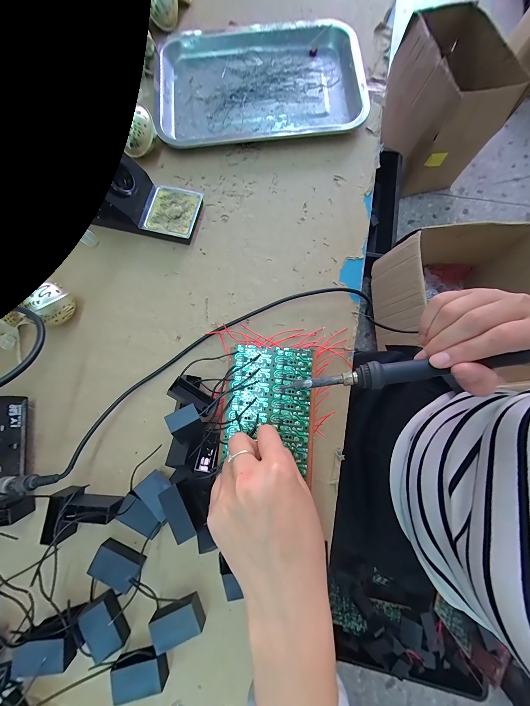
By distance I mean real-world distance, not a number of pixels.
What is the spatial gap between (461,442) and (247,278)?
1.047 feet

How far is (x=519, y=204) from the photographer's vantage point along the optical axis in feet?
3.844

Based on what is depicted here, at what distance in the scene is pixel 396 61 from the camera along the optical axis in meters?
0.851

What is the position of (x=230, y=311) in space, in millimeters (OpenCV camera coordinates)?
(-46, -55, 326)

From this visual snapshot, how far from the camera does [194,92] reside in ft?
1.271

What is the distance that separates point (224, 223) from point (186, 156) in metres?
0.127

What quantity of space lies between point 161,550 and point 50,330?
0.969 feet

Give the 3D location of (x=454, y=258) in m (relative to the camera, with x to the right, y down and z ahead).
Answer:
(0.747, -0.374, 0.977)

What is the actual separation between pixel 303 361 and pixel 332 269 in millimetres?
142

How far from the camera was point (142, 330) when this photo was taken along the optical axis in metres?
0.323

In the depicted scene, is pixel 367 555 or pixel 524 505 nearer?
pixel 524 505

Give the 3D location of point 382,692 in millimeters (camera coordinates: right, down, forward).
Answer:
(406, 1179, 859)

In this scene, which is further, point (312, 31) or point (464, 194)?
point (464, 194)

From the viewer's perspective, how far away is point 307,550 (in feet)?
0.522

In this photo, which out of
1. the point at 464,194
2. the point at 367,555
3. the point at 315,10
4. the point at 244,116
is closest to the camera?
the point at 244,116

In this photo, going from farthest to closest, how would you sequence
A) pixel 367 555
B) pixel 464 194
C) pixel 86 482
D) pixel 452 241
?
pixel 464 194
pixel 452 241
pixel 367 555
pixel 86 482

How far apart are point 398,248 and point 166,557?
98.3 centimetres

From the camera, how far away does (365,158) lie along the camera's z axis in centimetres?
35.7

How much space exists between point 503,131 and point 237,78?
129.9 cm

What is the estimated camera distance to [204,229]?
13.69 inches

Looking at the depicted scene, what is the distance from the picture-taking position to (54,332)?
313 millimetres

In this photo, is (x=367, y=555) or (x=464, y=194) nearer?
(x=367, y=555)

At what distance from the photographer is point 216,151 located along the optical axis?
1.218 ft
